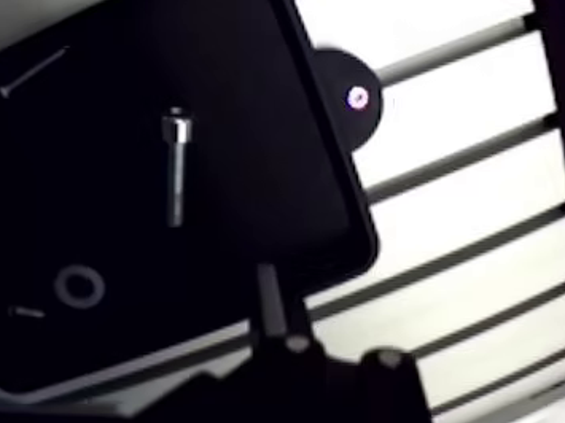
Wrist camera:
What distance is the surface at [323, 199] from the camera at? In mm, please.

267

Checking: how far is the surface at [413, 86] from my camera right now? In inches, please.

10.1

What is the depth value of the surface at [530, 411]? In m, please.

0.345

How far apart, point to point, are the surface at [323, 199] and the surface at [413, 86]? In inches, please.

2.5

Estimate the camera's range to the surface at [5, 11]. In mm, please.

219

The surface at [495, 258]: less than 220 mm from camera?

No.

